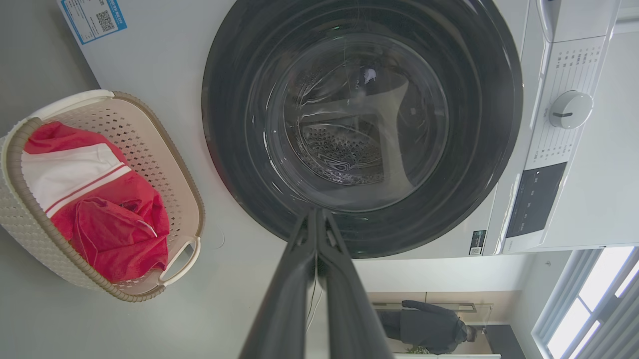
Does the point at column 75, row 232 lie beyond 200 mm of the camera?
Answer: Yes.
